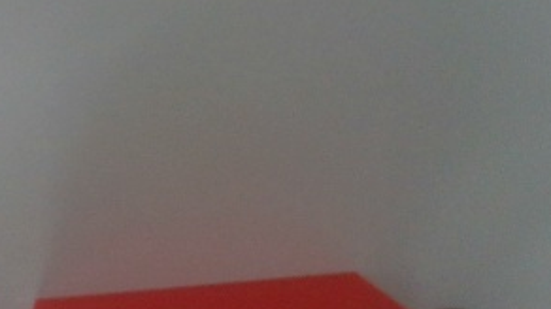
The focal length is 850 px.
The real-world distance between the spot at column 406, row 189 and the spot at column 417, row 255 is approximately 1.2 cm.
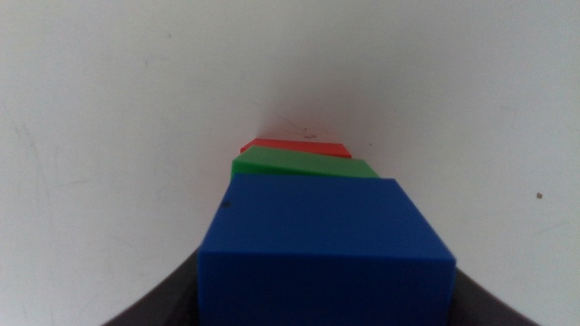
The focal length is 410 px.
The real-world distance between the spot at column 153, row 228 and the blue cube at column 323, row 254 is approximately 16.2 cm.
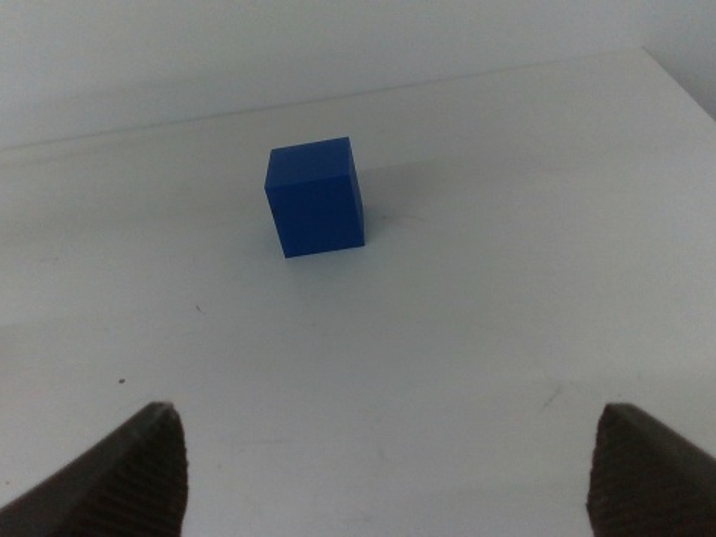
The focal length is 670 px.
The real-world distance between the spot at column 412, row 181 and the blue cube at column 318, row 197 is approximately 10.3 cm.
